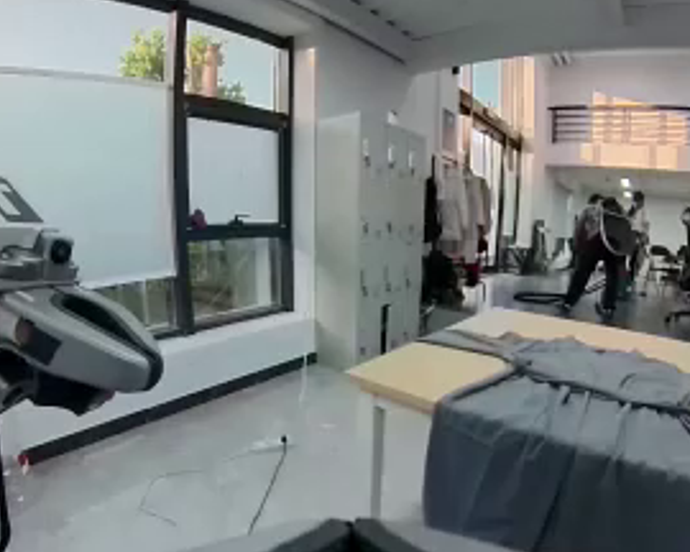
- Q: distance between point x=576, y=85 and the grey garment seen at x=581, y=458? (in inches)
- About 309.4 in.
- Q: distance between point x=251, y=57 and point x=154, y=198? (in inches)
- About 52.0 in.
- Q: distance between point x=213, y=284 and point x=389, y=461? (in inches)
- About 69.5 in.
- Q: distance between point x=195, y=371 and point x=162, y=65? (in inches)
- About 77.4 in.
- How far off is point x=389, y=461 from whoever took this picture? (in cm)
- About 171.5 cm.
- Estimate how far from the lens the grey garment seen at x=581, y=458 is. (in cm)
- About 51.7 cm.
